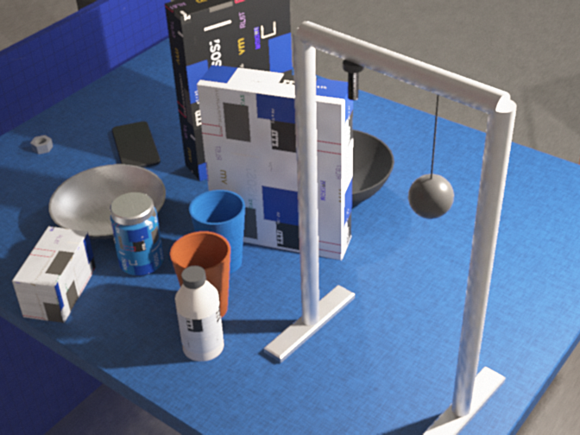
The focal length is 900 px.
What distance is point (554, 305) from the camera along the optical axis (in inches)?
49.96

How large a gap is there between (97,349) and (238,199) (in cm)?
29.4

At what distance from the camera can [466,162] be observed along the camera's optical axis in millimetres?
1542

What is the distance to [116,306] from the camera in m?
1.294

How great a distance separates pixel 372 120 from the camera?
1654 mm

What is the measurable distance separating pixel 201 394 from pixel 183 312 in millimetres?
109

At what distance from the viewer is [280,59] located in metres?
1.476

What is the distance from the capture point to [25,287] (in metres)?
1.240

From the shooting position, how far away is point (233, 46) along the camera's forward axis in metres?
1.411

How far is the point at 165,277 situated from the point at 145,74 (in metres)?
0.619

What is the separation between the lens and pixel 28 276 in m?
1.242

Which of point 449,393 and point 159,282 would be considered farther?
point 159,282

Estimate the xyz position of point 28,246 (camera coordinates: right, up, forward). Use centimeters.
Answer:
(-41.3, -4.6, 140.5)

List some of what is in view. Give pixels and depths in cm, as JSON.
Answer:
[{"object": "bolt", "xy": [352, 78], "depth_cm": 94.1}, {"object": "cup", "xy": [221, 211], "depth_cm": 134.1}, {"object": "box", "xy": [267, 154], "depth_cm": 127.5}]

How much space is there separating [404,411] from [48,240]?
1.858 feet

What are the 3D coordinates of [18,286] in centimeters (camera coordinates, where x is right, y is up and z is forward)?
(-38.0, -9.6, 124.1)

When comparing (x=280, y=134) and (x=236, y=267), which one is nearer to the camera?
(x=280, y=134)

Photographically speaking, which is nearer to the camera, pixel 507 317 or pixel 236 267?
pixel 507 317
